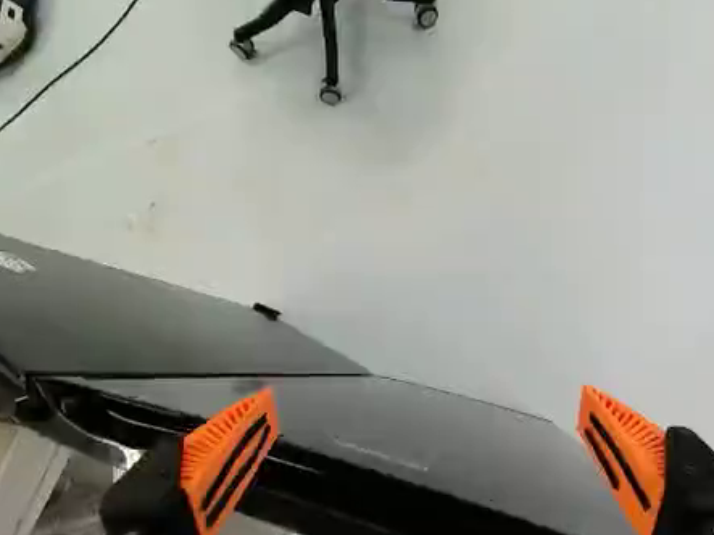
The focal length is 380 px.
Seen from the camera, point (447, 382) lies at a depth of nine hundred thirty-four millimetres.
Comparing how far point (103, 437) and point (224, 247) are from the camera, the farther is point (224, 247).
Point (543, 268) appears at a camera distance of nine hundred twenty-three millimetres.
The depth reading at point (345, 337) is one thousand sixty-nine millimetres.
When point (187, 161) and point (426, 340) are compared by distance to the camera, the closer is point (426, 340).
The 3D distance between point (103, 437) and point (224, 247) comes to one thousand sixty-two millimetres.
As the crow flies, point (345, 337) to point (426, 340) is two hundred twenty-seven millimetres.
